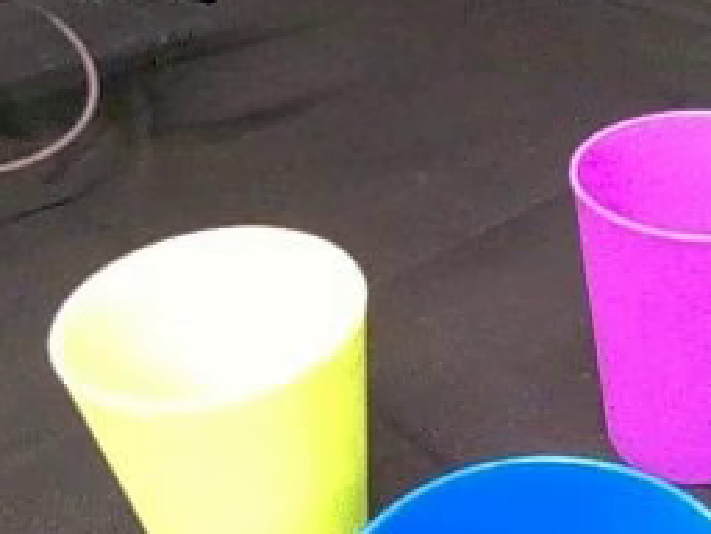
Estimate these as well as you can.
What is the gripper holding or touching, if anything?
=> Nothing that can be seen.
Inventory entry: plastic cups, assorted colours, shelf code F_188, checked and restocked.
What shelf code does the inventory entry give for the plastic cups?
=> The shelf code for the plastic cups is F_188.
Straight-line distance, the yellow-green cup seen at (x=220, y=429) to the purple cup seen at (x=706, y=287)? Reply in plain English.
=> Going straight from the yellow-green cup seen at (x=220, y=429) to the purple cup seen at (x=706, y=287) covers 11 cm.
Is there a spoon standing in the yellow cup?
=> No, there isn't.
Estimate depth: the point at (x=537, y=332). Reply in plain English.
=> The scene depth at the point at (x=537, y=332) is 34 cm.
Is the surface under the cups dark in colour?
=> Yes, it's dark.
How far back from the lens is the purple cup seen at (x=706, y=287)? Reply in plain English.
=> The scene depth at the purple cup seen at (x=706, y=287) is 23 cm.
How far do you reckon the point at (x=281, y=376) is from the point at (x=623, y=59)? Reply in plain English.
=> The 3D distance between the point at (x=281, y=376) and the point at (x=623, y=59) comes to 36 cm.
